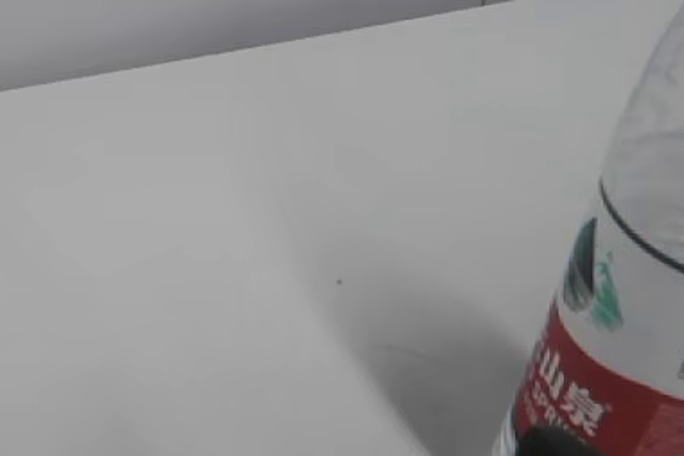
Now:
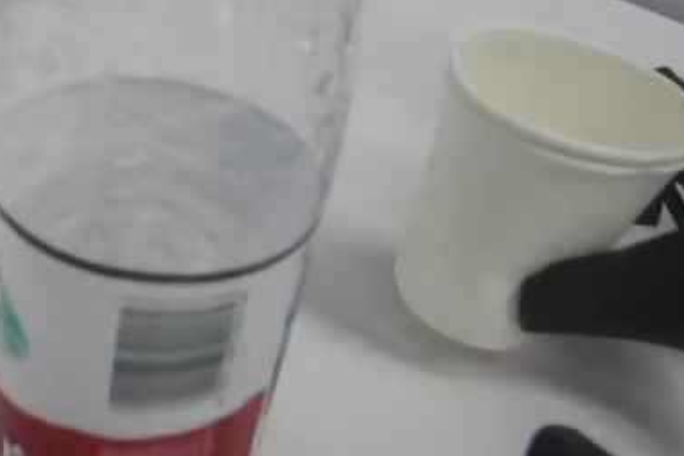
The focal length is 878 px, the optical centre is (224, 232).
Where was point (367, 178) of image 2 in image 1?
out of view
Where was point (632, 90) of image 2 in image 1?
out of view
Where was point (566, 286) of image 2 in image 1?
out of view
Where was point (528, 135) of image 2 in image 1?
out of view
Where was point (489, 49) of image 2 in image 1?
out of view
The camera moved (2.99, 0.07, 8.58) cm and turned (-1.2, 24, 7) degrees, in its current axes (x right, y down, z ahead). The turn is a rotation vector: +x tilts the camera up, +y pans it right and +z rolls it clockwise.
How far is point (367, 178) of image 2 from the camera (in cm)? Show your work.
Same point in image 1: out of view, so can't triangulate
Depth ~ 46.3 cm
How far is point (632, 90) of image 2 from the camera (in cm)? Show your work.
Same point in image 1: out of view, so can't triangulate
Depth ~ 31.8 cm
